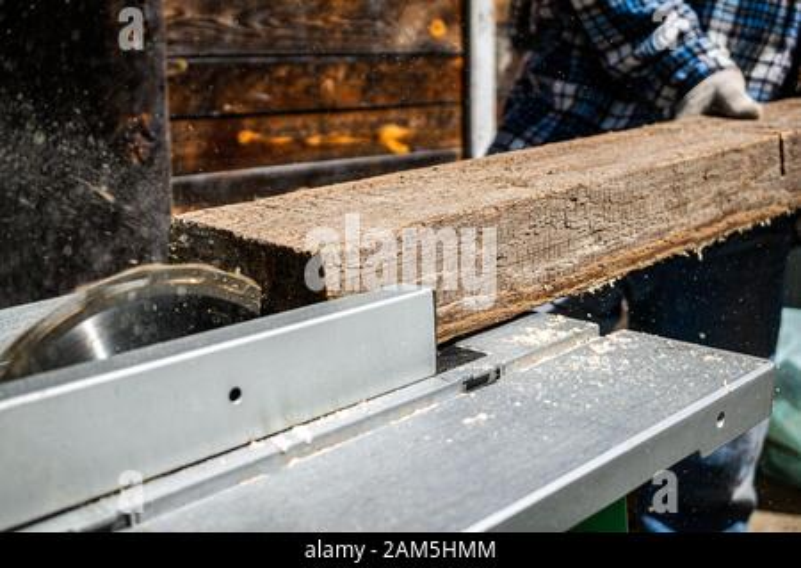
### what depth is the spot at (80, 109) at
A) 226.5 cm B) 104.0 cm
A)

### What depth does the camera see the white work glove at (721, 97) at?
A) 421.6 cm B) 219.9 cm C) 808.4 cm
B)

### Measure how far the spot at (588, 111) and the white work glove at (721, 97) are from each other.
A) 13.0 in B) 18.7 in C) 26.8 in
A)

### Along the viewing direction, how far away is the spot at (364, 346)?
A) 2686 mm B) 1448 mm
B)

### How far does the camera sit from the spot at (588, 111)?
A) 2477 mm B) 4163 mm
A)

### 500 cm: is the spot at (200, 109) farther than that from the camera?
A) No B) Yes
A)

